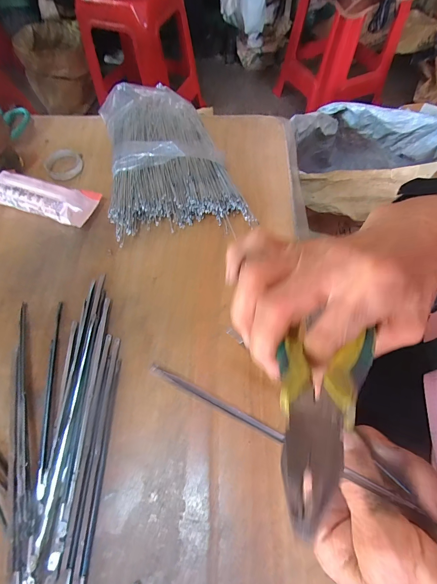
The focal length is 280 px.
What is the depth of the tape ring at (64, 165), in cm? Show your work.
Endpoints: (44, 165), (83, 165)
Physical size ≈ 5.2 cm
Size in pixels = 83 - 44 = 39 px
Depth = focal length × physical size / size in pixels = 280 × 5.2 / 39 = 37.3 cm
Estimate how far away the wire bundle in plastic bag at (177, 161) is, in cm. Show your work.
Endpoints: (121, 82), (121, 240)
Physical size ≈ 19.8 cm
Size in pixels = 240 - 82 = 158 px
Depth = focal length × physical size / size in pixels = 280 × 19.8 / 158 = 35.1 cm
